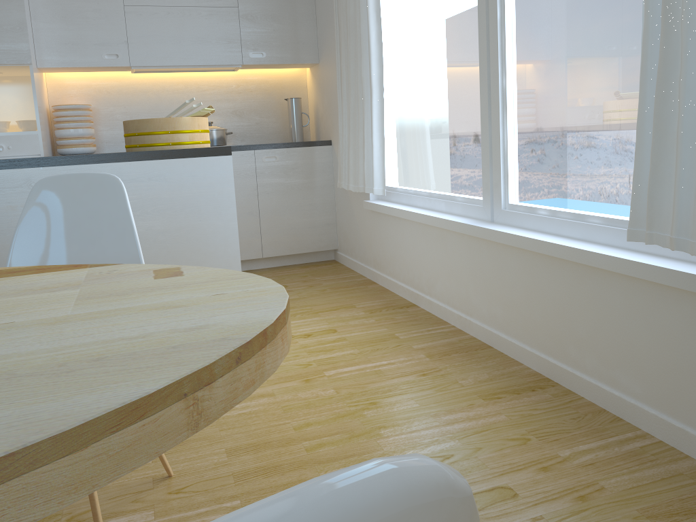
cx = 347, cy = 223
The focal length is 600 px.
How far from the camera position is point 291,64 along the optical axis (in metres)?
4.67

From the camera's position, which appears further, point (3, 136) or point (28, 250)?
point (3, 136)

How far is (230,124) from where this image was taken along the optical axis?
194 inches

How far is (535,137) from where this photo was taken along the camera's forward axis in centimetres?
240

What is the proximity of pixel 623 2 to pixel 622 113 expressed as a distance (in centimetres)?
35

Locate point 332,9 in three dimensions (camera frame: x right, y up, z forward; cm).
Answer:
(-11, 153, 430)

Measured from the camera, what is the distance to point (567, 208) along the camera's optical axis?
7.42ft

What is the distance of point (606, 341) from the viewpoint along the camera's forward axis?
2.00 meters

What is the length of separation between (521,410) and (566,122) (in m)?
1.05

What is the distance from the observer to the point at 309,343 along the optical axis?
9.38 ft

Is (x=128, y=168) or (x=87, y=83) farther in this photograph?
(x=87, y=83)

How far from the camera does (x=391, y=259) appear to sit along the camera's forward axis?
372 cm

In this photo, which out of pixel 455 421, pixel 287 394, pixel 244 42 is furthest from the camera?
pixel 244 42

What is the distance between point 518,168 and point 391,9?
1547 mm

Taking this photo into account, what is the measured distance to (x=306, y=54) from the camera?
4.68m

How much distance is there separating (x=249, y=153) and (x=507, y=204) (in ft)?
7.68

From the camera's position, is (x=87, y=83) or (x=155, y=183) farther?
(x=87, y=83)

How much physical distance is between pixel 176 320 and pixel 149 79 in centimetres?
430

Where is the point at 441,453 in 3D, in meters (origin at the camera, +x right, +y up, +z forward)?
(0.28, -0.69, 1.81)

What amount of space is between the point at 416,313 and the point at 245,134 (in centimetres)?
245

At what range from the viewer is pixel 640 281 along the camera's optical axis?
184 cm

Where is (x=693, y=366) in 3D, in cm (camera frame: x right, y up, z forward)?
(97, -40, 169)

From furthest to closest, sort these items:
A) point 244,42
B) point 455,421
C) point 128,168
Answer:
point 244,42
point 128,168
point 455,421
